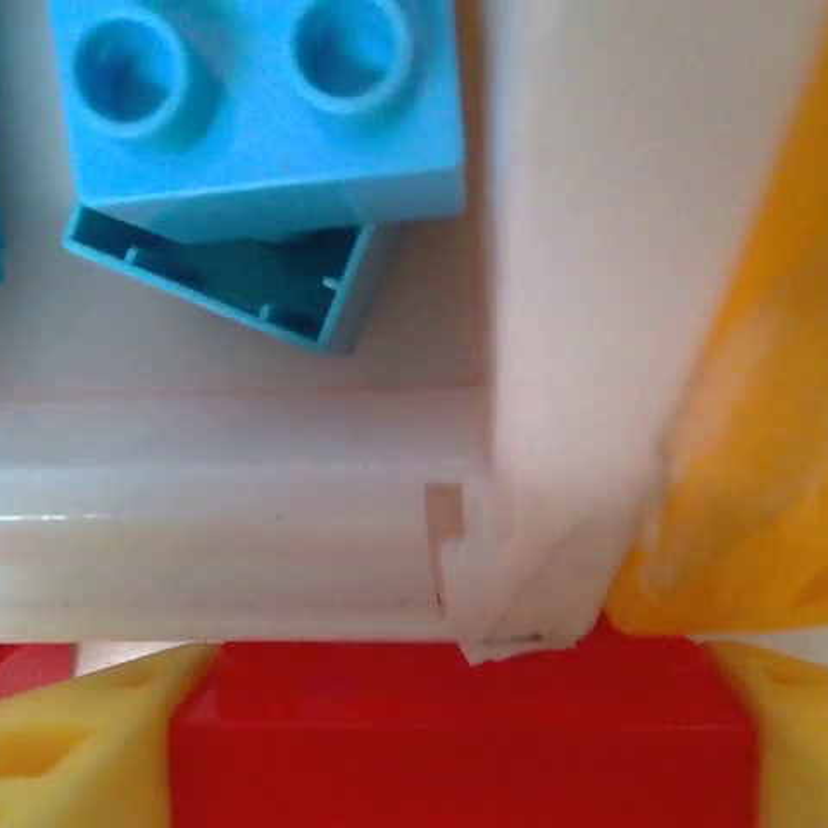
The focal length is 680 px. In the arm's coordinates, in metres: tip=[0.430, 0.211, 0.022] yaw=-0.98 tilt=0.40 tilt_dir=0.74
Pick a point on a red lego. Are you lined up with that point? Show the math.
Red lego: at (464, 733)
Going straight down, the gripper lands at: (460, 677)
Gap right in the image ≈ 0.001 m
Gap up in the image ≈ 0.004 m
Image right, in the arm's axes = (cos(yaw), sin(yaw)) = (cos(-0.98), sin(-0.98)) = (0.557, -0.830)
Image up, in the arm's axes = (-sin(yaw), cos(yaw)) = (0.830, 0.557)
Move = gap right × image right + gap up × image up = 0.001 × (0.557, -0.830) + 0.004 × (0.830, 0.557) = (0.004, 0.001) m
New position = tip + move = (0.430, 0.211) + (0.004, 0.001) = (0.434, 0.212) m
Length of the move = √(0.004² + 0.001²) = 0.004 m
Lined up (within 0.02 m)? 0.004 < 0.02, so yes
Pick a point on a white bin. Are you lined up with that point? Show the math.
White bin: at (180, 501)
Going straight down, the gripper lands at: (460, 677)
Gap right in the image ≈ -0.023 m
Gap up in the image ≈ 0.031 m
Image right, in the arm's axes = (cos(yaw), sin(yaw)) = (cos(-0.98), sin(-0.98)) = (0.557, -0.830)
Image up, in the arm's axes = (-sin(yaw), cos(yaw)) = (0.830, 0.557)
Move = gap right × image right + gap up × image up = -0.023 × (0.557, -0.830) + 0.031 × (0.830, 0.557) = (0.013, 0.036) m
New position = tip + move = (0.430, 0.211) + (0.013, 0.036) = (0.443, 0.247) m
Length of the move = √(0.013² + 0.036²) = 0.038 m
Lined up (within 0.02 m)? 0.038 ≥ 0.02, so no
